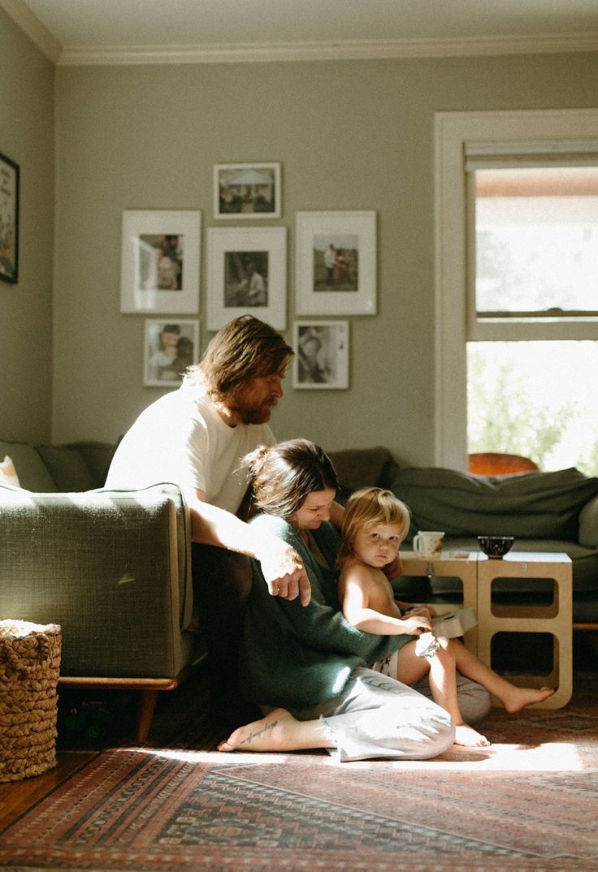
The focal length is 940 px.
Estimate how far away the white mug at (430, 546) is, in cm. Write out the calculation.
Edges: (412, 543), (442, 543)
Actual span ~ 9.3 cm
Span in pixels = 442 - 412 = 30 px
Depth = focal length * actual span / span in pixels = 940 * 9.3 / 30 = 291.4 cm
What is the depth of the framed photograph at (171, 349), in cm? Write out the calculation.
Edges: (170, 319), (170, 388)
Actual span ~ 32.0 cm
Span in pixels = 388 - 319 = 69 px
Depth = focal length * actual span / span in pixels = 940 * 32.0 / 69 = 435.9 cm
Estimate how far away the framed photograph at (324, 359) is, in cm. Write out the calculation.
Edges: (321, 320), (321, 390)
Actual span ~ 32.0 cm
Span in pixels = 390 - 320 = 70 px
Depth = focal length * actual span / span in pixels = 940 * 32.0 / 70 = 429.7 cm
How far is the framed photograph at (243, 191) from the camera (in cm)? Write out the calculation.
Edges: (213, 191), (281, 191)
Actual span ~ 31.7 cm
Span in pixels = 281 - 213 = 68 px
Depth = focal length * actual span / span in pixels = 940 * 31.7 / 68 = 438.2 cm
